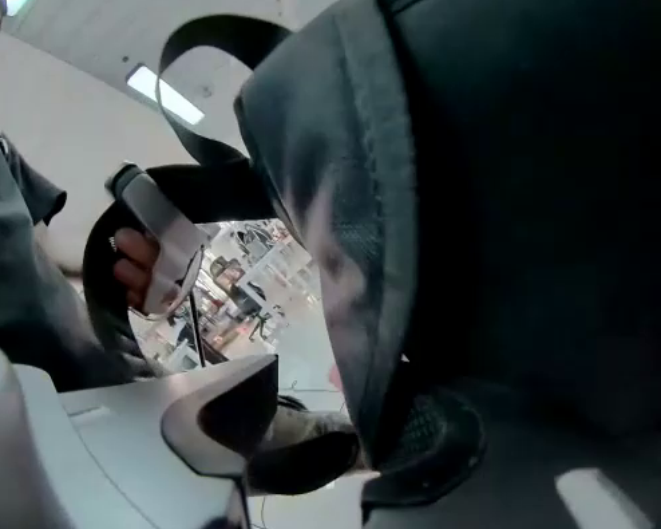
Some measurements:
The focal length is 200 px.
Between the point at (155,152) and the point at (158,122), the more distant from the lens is the point at (155,152).
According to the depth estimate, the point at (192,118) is 1.7m from the camera.
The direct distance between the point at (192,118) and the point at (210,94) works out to 0.4m.
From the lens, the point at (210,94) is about 1.7m away.
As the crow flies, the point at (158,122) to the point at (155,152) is 0.5m.
